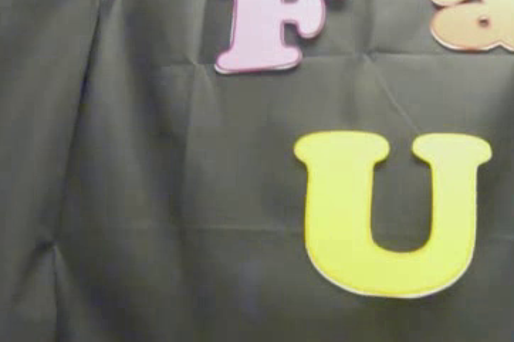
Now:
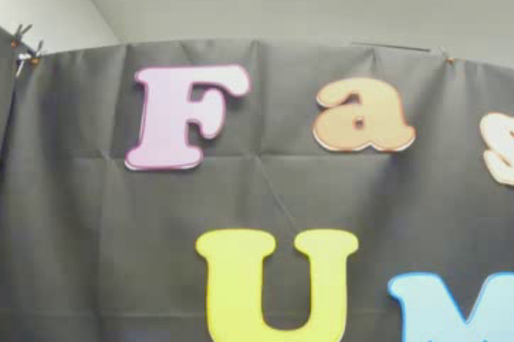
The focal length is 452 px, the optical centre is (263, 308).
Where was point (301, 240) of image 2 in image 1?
[421, 145]
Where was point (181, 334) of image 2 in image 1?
[274, 252]
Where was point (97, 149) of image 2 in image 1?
[185, 57]
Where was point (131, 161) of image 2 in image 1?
[221, 64]
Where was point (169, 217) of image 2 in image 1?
[265, 121]
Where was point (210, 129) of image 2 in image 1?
[309, 29]
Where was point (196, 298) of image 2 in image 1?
[294, 210]
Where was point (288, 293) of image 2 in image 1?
[404, 206]
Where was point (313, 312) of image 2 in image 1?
[433, 232]
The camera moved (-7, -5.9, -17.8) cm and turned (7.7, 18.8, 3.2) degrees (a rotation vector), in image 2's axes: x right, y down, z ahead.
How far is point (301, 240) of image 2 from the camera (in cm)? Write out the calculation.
Match in image 1: (421, 145)
Lens distortion: too large to triangulate
Estimated depth ≈ 98.9 cm
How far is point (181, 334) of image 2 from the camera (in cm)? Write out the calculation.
Match in image 1: (274, 252)
Lens distortion: too large to triangulate
Estimated depth ≈ 98.1 cm
